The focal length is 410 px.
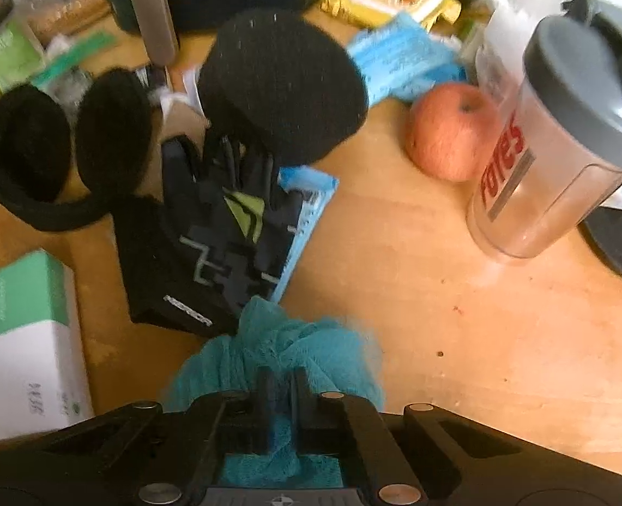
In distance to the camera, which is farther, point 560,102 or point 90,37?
point 90,37

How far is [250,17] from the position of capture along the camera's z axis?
261mm

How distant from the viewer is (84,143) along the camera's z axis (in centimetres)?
30.2

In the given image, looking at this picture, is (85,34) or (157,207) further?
(85,34)

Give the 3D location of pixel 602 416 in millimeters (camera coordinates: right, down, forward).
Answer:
(223, 117, 233)

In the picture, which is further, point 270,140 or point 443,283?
point 443,283

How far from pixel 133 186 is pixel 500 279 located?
27.2 centimetres

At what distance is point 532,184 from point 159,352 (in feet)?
0.850

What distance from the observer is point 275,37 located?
0.266m

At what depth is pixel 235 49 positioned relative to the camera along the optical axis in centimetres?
25.0

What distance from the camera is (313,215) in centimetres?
28.8

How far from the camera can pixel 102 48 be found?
387mm

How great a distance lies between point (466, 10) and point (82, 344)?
47.8 cm

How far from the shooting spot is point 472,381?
0.250m

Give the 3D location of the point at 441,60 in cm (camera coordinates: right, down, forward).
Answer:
(11.6, -16.9, 31.9)

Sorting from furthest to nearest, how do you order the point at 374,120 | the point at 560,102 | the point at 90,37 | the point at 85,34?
1. the point at 85,34
2. the point at 90,37
3. the point at 374,120
4. the point at 560,102

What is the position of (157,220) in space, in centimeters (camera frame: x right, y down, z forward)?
(-10.6, -2.3, 27.0)

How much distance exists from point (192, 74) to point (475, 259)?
0.248 metres

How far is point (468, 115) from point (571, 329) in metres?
0.173

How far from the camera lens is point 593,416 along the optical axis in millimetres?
233

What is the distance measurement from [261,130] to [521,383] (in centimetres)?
24.2

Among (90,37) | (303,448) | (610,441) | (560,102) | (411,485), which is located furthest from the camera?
(90,37)

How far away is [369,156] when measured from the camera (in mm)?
318
